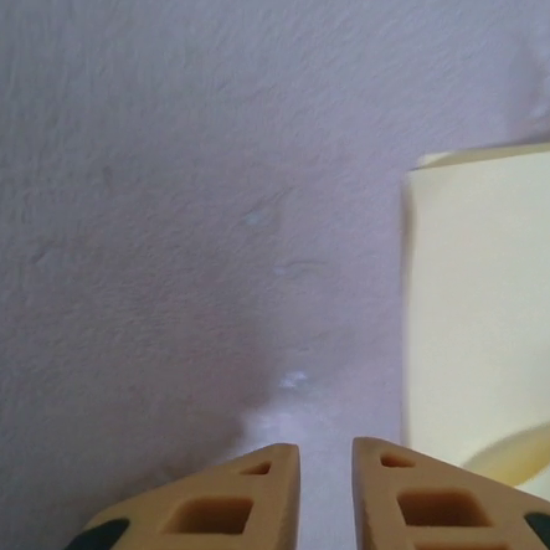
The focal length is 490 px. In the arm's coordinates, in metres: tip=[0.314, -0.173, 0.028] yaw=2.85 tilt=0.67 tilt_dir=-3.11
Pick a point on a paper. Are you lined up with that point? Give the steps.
Paper: pixel (509, 301)
Where the gripper would land, going straight down: (284, 429)
Gap right in the picture ≈ 0.078 m
Gap up in the picture ≈ 0.015 m
Picture right, in the arm's axes = (cos(yaw), sin(yaw)) = (cos(2.85), sin(2.85)) = (-0.958, 0.287)
Picture up, in the arm's axes = (-sin(yaw), cos(yaw)) = (-0.287, -0.958)
Move = gap right × picture right + gap up × picture up = 0.078 × (-0.958, 0.287) + 0.015 × (-0.287, -0.958) = (-0.079, 0.008) m
Target = tip + move = (0.314, -0.173) + (-0.079, 0.008) = (0.235, -0.165) m
Distance to move = √((-0.079)² + 0.008²) = 0.079 m
Lined up (within 0.02 m)? 0.079 ≥ 0.02, so no
